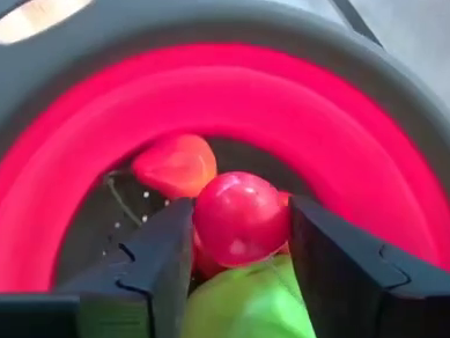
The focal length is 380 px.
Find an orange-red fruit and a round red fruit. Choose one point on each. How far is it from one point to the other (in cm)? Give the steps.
Orange-red fruit: at (176, 163), depth ≈ 16.1 cm
Round red fruit: at (237, 207), depth ≈ 9.7 cm
Gap across the image ≈ 2.4 cm
Depth gap = 16.1 - 9.7 = 6.4 cm
Straight-line distance = √(gap across the image² + depth gap²) = √(2.4² + 6.4²) = 6.8 cm
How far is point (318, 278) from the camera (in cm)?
8.2
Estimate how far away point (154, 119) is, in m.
0.15
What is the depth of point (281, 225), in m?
0.10
